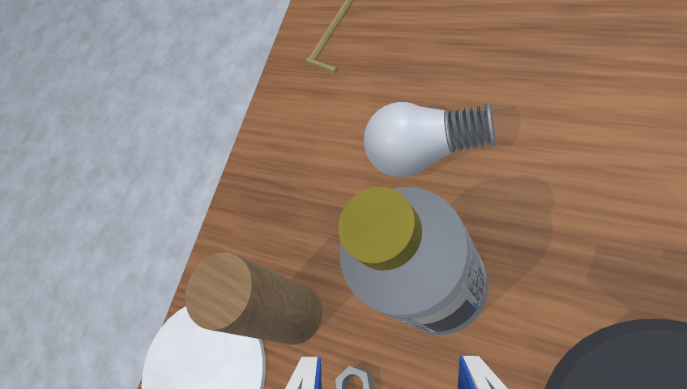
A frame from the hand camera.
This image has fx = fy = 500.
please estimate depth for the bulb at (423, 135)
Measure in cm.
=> 28.6 centimetres
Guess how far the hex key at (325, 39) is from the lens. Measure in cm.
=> 38.5 centimetres
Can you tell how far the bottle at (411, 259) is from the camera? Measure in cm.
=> 19.4 centimetres
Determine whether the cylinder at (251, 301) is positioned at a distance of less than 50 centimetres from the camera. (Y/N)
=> Y
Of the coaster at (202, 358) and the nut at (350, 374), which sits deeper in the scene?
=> The coaster
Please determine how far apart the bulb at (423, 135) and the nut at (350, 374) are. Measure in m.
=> 0.142 metres
